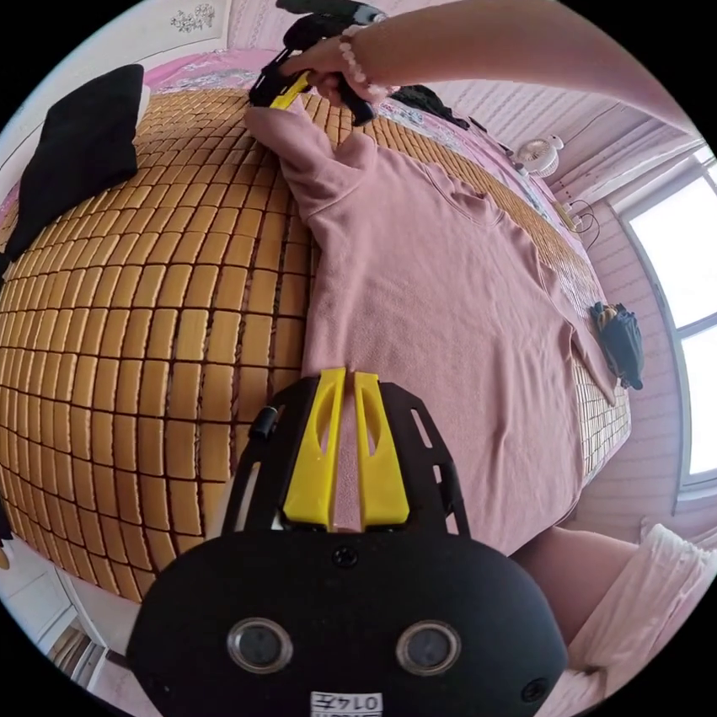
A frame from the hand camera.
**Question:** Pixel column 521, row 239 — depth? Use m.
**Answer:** Approximately 0.452 m

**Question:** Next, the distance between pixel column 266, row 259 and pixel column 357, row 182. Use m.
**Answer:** Approximately 0.172 m

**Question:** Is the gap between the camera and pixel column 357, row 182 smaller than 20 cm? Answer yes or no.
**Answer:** No

